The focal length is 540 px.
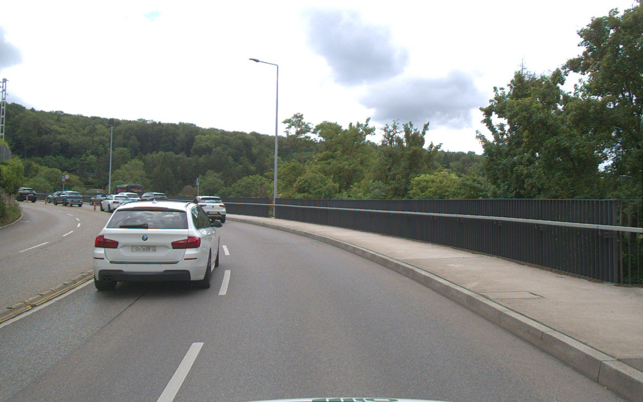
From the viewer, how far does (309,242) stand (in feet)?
63.4

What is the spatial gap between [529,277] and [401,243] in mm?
7586

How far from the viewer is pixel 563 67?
13.2 meters

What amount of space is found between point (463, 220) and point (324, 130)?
88.9 ft

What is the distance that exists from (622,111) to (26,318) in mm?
12355

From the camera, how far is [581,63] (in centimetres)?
1294

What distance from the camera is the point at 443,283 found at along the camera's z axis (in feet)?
29.2

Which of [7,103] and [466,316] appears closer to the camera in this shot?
[466,316]

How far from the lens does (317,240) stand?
66.3ft

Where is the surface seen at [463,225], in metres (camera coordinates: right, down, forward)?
(3.74, 0.73, 14.71)

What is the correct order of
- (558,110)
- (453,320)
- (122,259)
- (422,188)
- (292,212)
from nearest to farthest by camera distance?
(453,320) → (122,259) → (558,110) → (422,188) → (292,212)

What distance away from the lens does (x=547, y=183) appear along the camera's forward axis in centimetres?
1560

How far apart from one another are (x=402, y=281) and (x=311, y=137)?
132ft

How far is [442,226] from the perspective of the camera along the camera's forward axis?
16051mm

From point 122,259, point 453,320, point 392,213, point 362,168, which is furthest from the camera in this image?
point 362,168

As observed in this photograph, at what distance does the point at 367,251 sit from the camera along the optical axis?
14190mm

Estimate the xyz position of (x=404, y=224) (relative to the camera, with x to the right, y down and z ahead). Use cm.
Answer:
(276, 91, 1923)

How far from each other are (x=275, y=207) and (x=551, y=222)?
3452 centimetres

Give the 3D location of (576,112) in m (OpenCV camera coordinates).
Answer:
(5.55, -1.80, 12.02)

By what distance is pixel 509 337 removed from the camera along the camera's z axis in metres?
6.05

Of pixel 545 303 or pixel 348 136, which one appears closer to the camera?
pixel 545 303

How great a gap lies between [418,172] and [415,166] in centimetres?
40

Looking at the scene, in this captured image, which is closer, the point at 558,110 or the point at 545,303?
the point at 545,303
